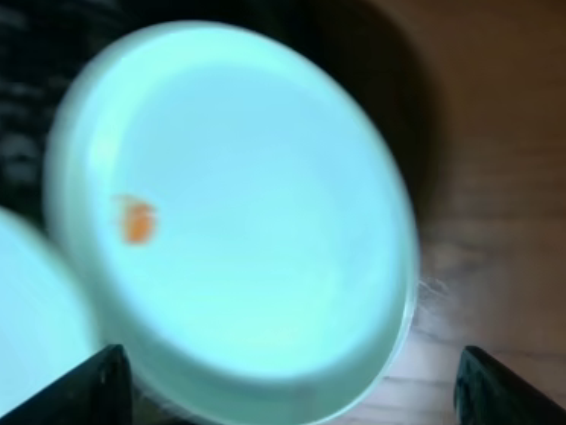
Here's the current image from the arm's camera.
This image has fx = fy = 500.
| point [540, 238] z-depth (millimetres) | 211 |
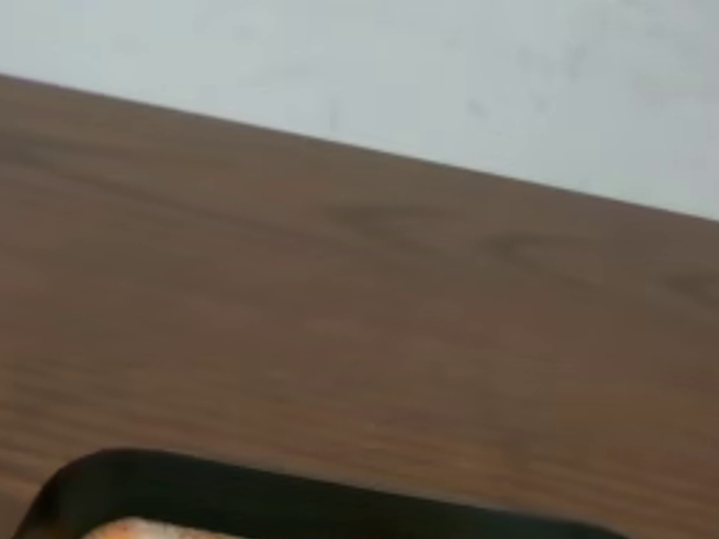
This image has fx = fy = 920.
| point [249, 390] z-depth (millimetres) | 383 |
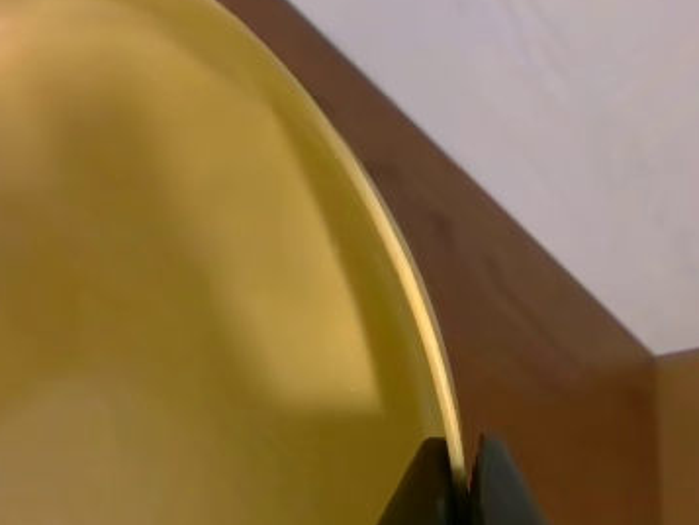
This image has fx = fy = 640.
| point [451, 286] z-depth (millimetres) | 547 |
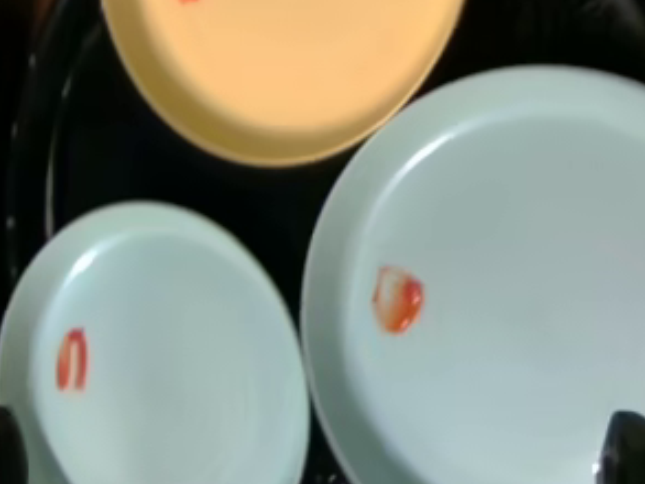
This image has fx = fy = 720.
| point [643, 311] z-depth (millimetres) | 249 |
